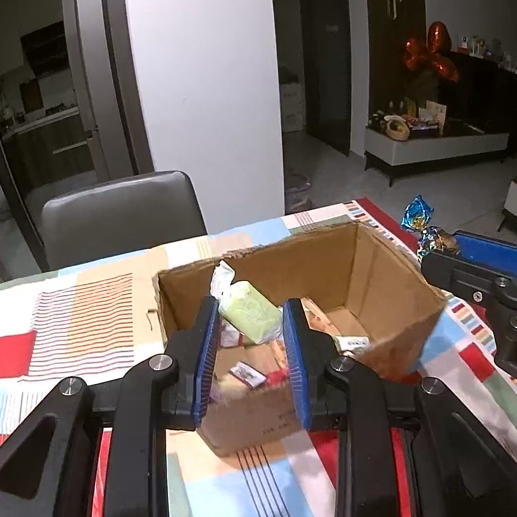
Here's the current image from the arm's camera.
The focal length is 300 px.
Right or left: which direction should I push the brown cardboard box at pixel (370,292) to widen its gap from the photo's centre line?
right

To move the brown cardboard box at pixel (370,292) toward the middle of the image, do I slide it left or right?
left

